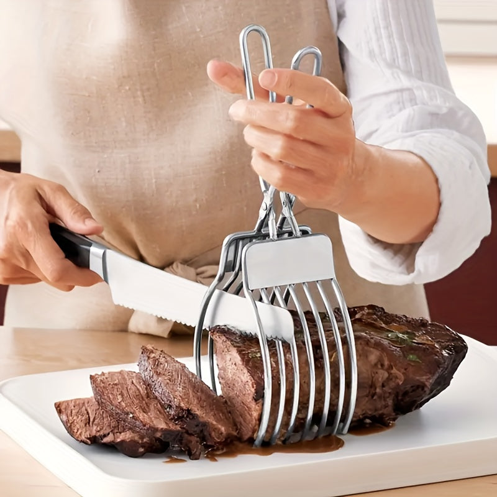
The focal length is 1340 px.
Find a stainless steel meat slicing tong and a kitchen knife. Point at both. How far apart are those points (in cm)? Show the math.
Stainless steel meat slicing tong: at (287, 286), depth ≈ 94.3 cm
Kitchen knife: at (167, 291), depth ≈ 99.5 cm
Difference in the image plane ≈ 8.8 cm
Depth difference = 99.5 − 94.3 = 5.2 cm
Total distance = √(difference in the image plane² + depth difference²) = √(8.8² + 5.2²) = 10.2 cm
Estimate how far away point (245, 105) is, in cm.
88.9
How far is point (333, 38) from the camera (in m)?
1.29
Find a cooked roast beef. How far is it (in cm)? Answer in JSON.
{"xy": [208, 420], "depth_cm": 93.4}
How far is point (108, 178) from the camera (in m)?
1.32
